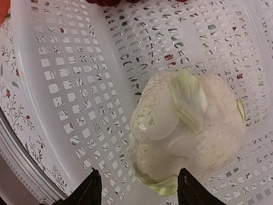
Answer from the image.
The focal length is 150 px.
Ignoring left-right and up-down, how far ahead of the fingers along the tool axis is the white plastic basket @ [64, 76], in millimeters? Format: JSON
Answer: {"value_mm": 39}
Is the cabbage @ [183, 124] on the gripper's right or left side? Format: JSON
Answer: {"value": "right"}
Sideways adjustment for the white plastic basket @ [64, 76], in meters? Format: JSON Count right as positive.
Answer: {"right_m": -0.057}
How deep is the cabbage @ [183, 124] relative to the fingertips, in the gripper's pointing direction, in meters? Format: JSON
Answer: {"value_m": 0.018}
